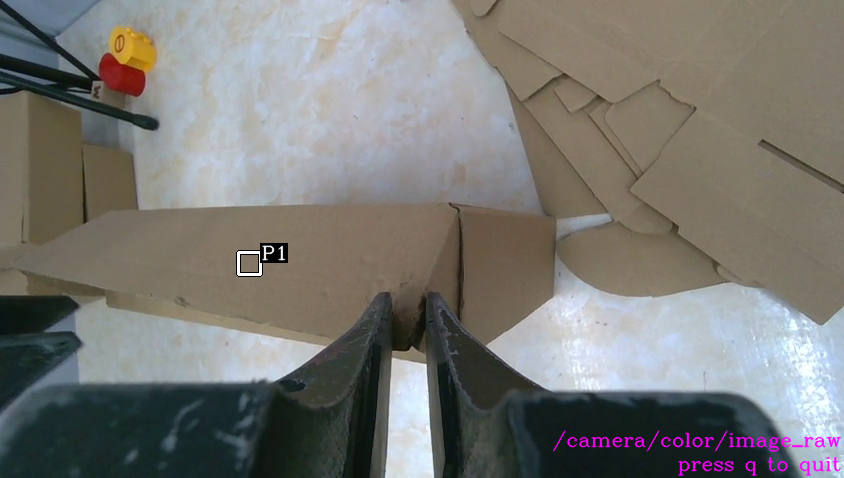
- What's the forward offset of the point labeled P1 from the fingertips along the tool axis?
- 1.6 inches.
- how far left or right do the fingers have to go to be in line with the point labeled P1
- 3.0 inches left.
